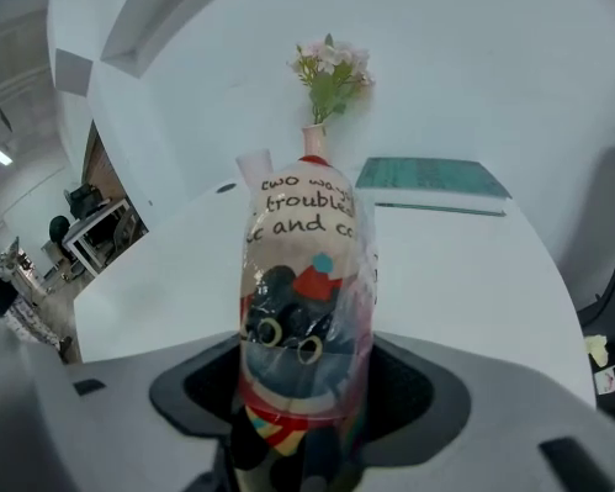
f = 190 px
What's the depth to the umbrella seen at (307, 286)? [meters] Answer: 0.075 m
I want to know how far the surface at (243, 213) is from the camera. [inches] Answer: 14.8 in
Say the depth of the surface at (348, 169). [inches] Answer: 17.1 in
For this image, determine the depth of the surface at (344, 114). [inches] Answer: 14.3 in
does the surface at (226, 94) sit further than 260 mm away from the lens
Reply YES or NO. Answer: YES
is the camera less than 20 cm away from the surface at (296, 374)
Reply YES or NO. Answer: YES
